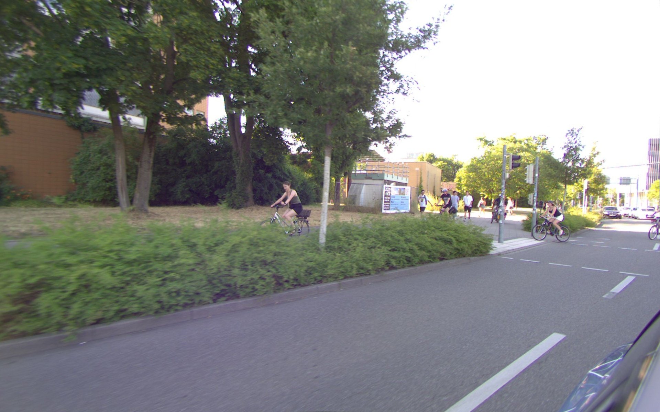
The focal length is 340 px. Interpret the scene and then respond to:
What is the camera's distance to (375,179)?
23432 millimetres

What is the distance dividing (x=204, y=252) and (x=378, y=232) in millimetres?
4006

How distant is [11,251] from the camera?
3.84m

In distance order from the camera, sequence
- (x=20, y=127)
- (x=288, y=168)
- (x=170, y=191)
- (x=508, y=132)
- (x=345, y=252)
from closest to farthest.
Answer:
(x=345, y=252) < (x=20, y=127) < (x=170, y=191) < (x=288, y=168) < (x=508, y=132)

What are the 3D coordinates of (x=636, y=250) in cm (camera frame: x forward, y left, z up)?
(1116, -1018, -151)

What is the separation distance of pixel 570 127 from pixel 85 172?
27353mm

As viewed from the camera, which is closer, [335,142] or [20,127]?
[335,142]

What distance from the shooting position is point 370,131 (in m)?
6.30

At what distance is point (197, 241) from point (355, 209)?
60.2ft

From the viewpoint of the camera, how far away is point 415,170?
44.7 m

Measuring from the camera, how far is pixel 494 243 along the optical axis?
38.2ft

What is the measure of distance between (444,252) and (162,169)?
777 inches

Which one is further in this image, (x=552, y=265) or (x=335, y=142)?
(x=552, y=265)

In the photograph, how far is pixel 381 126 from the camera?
6.30 meters

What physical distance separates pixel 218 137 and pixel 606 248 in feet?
72.1

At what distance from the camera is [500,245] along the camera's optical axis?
11.3m

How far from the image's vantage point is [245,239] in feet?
15.1

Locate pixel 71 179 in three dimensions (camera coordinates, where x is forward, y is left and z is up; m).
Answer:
(19.02, 14.15, 1.20)

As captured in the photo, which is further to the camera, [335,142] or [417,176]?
[417,176]

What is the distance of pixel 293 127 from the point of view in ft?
21.9

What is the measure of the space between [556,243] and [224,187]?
18658mm

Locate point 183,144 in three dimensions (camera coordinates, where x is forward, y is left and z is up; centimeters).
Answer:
(2263, 944, 369)

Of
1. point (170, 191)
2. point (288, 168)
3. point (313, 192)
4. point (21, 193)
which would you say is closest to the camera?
point (21, 193)
